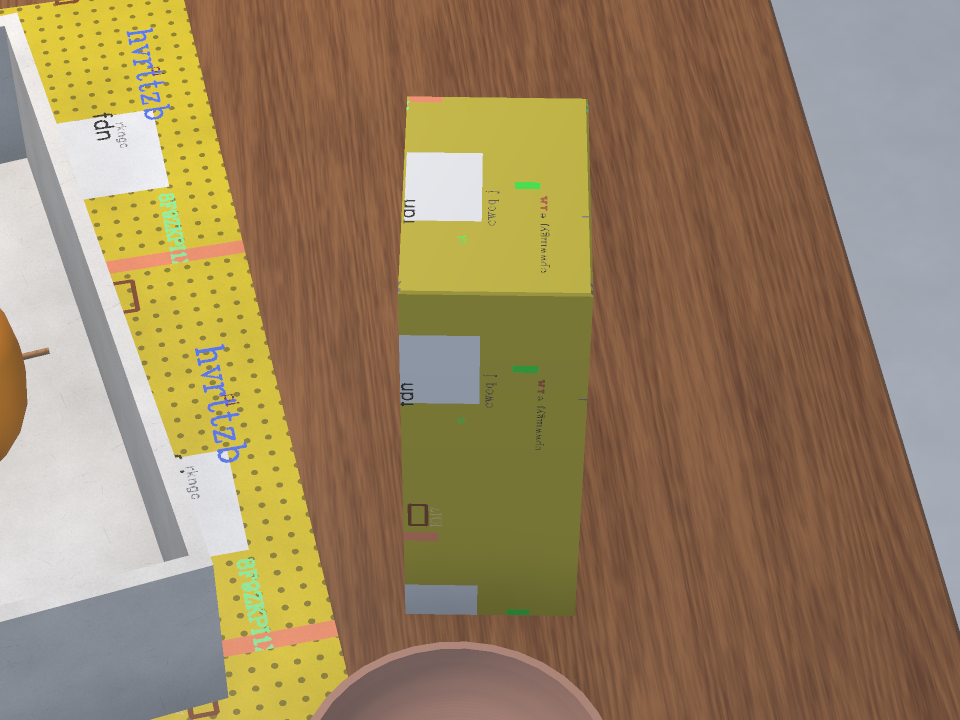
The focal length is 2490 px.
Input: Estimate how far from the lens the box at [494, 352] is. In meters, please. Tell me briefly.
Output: Roughly 0.796 m.
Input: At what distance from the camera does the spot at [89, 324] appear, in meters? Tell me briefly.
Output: The camera is 0.965 m from the spot at [89, 324].
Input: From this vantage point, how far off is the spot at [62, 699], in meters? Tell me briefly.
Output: Approximately 0.842 m.
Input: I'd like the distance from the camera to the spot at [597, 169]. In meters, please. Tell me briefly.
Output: I'd say 1.060 m.
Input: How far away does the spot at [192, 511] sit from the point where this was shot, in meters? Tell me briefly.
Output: The spot at [192, 511] sits about 0.833 m away.
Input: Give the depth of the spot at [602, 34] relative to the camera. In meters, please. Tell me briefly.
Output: Looks like 1.121 m.
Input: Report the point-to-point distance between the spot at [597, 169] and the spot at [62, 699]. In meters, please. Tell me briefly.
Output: roughly 0.350 m
